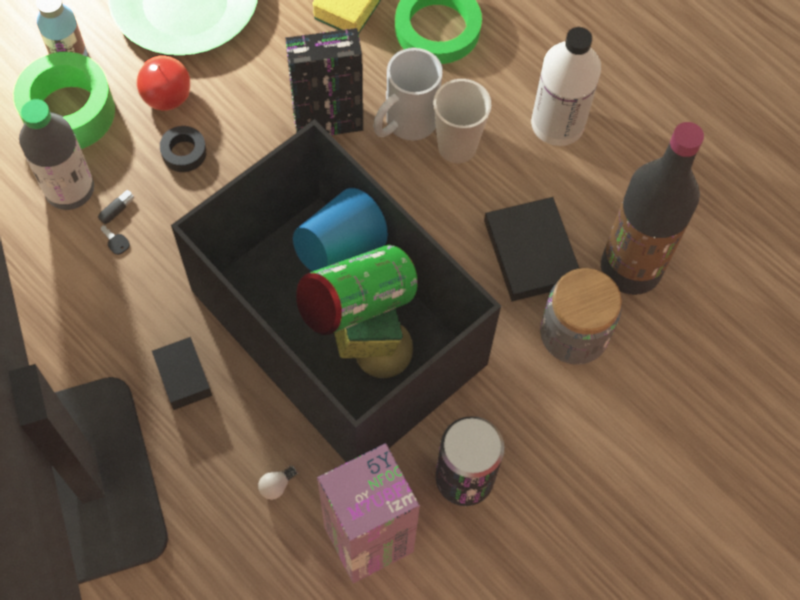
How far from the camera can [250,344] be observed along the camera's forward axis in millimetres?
1417

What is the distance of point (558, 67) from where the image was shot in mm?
1467

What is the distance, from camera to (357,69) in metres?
1.466

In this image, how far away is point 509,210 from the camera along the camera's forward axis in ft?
5.005

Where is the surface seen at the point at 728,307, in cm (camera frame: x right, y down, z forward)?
(39.0, 0.9, 150.3)

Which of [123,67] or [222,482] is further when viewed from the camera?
[123,67]

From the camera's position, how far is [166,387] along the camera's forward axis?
4.660 feet

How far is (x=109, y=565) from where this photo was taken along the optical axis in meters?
1.355

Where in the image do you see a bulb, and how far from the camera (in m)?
[276, 482], 1.378 m

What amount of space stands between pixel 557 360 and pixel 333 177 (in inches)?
13.21

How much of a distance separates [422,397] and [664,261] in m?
0.322

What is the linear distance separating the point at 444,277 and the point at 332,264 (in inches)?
4.84

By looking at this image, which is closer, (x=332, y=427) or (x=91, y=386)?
(x=332, y=427)

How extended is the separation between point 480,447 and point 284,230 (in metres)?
0.397

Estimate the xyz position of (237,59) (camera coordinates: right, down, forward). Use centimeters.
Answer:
(-21.0, -31.0, 163.2)

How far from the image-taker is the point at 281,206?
1.491 meters

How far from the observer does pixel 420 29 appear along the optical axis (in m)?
1.657

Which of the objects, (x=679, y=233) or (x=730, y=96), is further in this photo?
(x=730, y=96)
